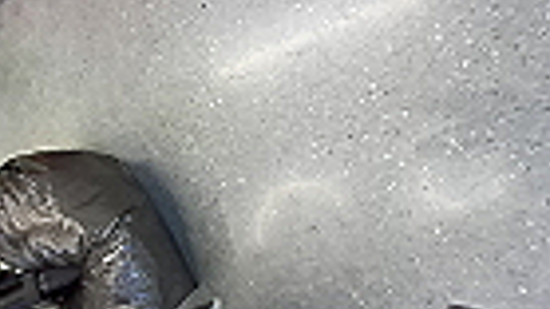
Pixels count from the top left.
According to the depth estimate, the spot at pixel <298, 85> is 486 mm from the camera.
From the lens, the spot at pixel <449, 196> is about 411 mm away.
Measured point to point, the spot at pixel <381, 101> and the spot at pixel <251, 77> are 191 mm apart.
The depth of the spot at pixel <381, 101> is 438 mm.
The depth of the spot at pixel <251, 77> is 519 mm.
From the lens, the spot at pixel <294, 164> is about 497 mm away.
